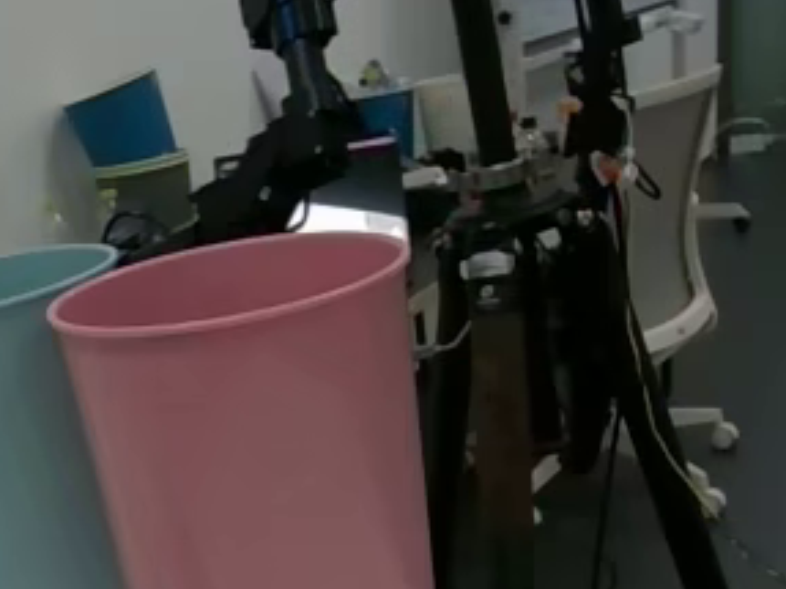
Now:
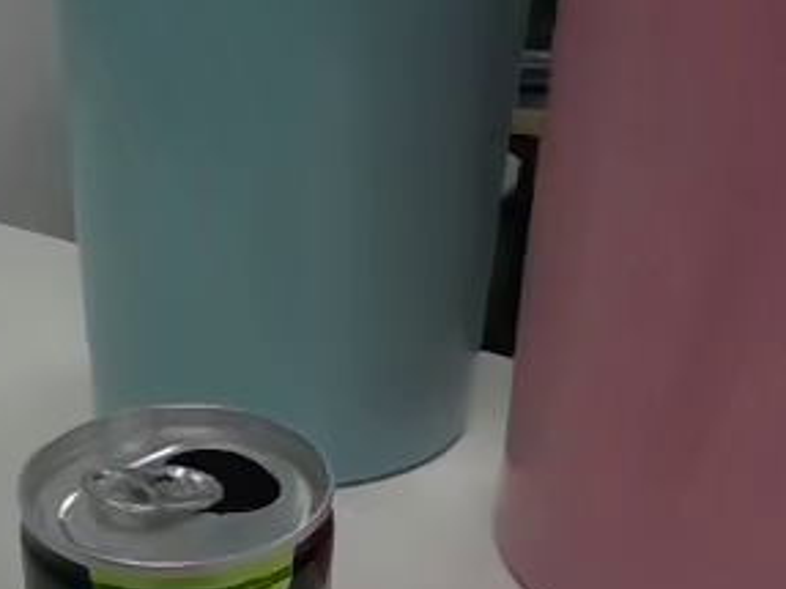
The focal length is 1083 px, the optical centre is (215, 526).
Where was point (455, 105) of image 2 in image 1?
[87, 470]
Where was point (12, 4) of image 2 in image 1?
out of view
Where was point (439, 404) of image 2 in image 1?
out of view
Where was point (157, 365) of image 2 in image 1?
out of view
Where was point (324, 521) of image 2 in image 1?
out of view
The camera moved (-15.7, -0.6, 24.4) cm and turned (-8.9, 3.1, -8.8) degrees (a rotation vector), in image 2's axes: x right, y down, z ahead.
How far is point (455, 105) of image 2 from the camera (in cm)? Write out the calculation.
Same point in image 1: (87, 470)
Lens distortion: small
With the camera's turn undone = (87, 470) rotated by (8.9, -3.1, 8.8) degrees = (47, 274)
Parallax in x = 47 - 455 = -408 px
Pixels from centre = 47 - 215 = -168 px
Depth = (focal length * move right - pixels from centre * move ahead) / parallax = (1083 * (-15.7) - (-168) * 24.4) / (-408) = (-17003.1 - (-4099.2)) / (-408) = -12903.9 / (-408) = 31.6 cm
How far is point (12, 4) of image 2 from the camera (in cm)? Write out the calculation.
Same point in image 1: out of view, so can't triangulate
Depth ~ 159.9 cm
